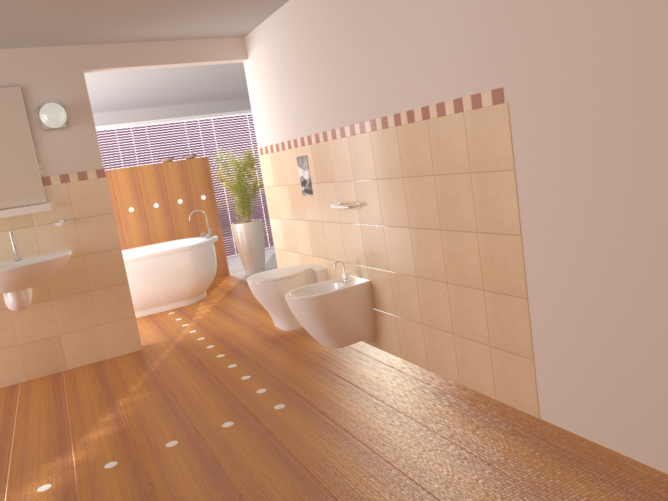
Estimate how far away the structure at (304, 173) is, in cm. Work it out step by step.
Endpoints: (301, 156), (307, 195)
Physical span ≈ 28.2 cm
Apparent span = √((307 − 301)² + (195 − 156)²) = 39 px
Focal length ≈ 580 px
Depth = focal length × physical span ÷ apparent span = 580 × 28.2 ÷ 39 = 419.4 cm
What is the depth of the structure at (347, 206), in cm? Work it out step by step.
Endpoints: (330, 206), (360, 205)
Physical span ≈ 19.1 cm
Apparent span = √((360 − 330)² + (206 − 205)²) = 30 px
Depth = focal length × physical span ÷ apparent span = 580 × 19.1 ÷ 30 = 369.3 cm
